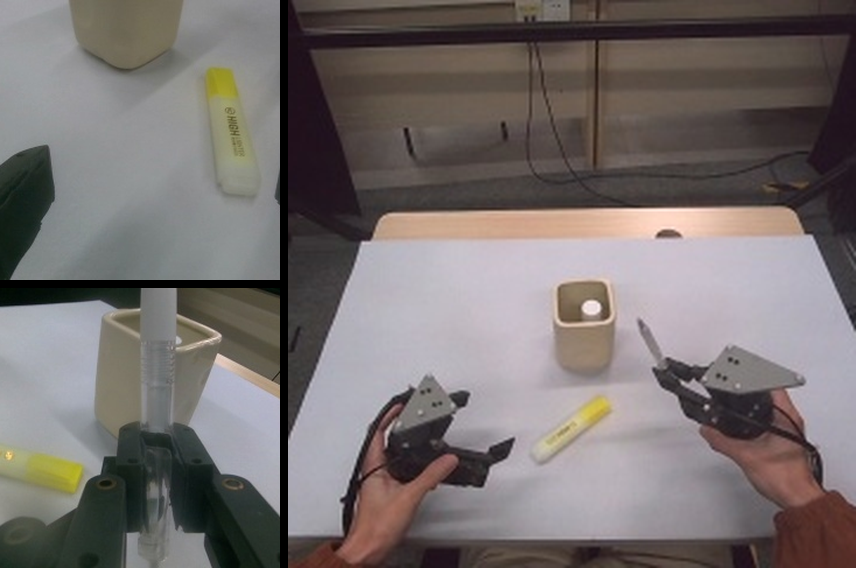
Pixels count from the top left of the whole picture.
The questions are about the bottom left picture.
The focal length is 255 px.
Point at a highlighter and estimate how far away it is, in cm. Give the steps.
Position in the image: (5, 461)
Edges: (1, 475), (8, 447)
Apparent size = sqrt((8 - 1)**2 + (475 - 447)**2) = 29 px
Physical size ~ 2.2 cm
Distance from the camera = focal length * physical size / apparent size = 255 * 2.2 / 29 = 19.3 cm
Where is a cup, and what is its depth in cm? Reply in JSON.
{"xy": [125, 387], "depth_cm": 20.3}
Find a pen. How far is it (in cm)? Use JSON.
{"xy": [156, 392], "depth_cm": 9.0}
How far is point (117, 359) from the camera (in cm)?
19.7
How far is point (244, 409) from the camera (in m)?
0.331
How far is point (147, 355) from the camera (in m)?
0.088
